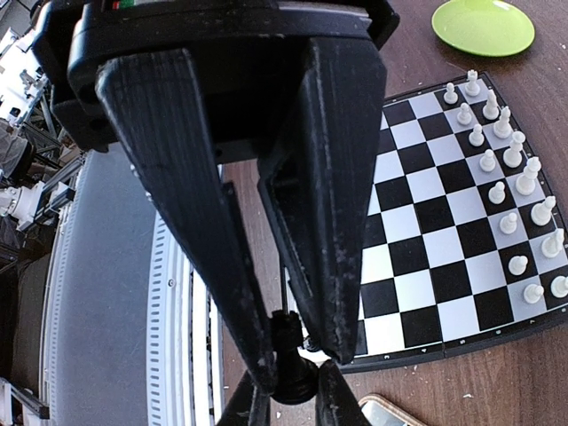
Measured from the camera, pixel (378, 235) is 0.267 meters away.
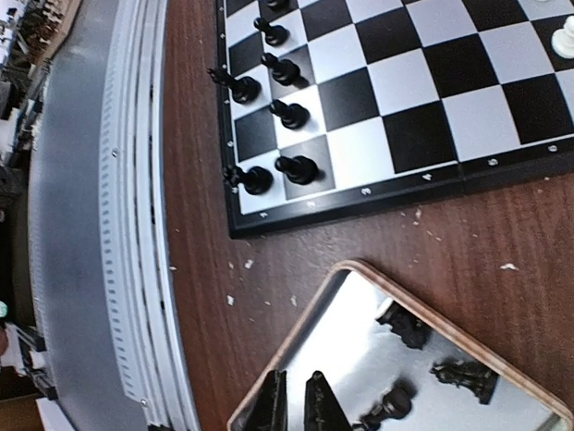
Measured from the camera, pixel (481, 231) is 0.136 meters away.
